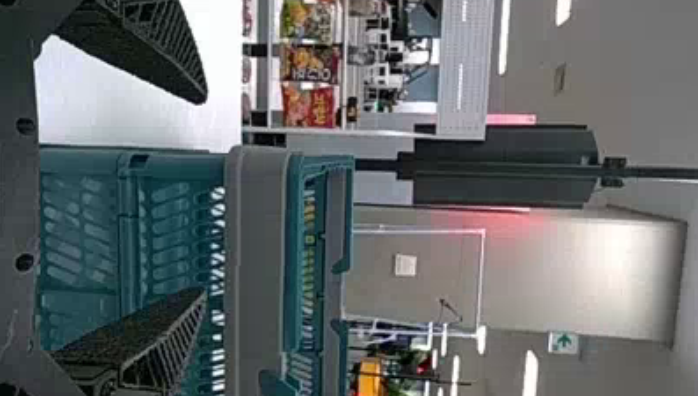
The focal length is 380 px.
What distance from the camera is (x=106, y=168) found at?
29.1 centimetres

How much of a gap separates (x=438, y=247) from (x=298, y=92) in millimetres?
1291

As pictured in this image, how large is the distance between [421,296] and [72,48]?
7.305 ft

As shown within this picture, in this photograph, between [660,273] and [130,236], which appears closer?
[130,236]

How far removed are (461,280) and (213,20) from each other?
204.6 cm

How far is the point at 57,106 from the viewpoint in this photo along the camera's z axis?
34.5cm

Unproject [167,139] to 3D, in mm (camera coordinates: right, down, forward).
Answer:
(-245, -79, 519)

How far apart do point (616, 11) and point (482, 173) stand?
271.3 cm

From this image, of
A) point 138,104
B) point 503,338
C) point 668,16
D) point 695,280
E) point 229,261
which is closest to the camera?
point 229,261

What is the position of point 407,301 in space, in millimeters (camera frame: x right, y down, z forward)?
(359, 641, 2352)

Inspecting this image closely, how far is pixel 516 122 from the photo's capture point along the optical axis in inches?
81.46

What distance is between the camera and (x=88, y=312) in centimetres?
30.5

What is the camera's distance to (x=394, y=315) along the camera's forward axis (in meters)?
2.37

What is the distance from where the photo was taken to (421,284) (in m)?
2.33

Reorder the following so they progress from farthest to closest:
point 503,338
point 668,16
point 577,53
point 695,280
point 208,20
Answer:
point 503,338
point 577,53
point 668,16
point 695,280
point 208,20

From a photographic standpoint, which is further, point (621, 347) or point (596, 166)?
point (621, 347)

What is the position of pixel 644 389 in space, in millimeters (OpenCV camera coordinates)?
(1882, 1223, 2377)

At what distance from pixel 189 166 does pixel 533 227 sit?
2261 mm

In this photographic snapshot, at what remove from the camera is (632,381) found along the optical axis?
2.50m

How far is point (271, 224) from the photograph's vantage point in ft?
0.92

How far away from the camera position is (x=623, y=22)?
2.93 metres

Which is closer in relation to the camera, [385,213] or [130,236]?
[130,236]

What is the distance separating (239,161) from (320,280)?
35.3 centimetres
